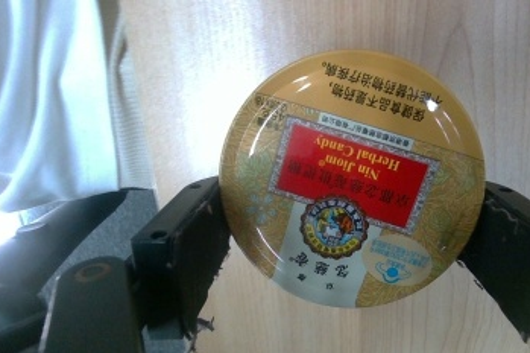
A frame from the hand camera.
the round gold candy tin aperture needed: 6.7 centimeters.
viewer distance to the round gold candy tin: 8.1 centimeters.
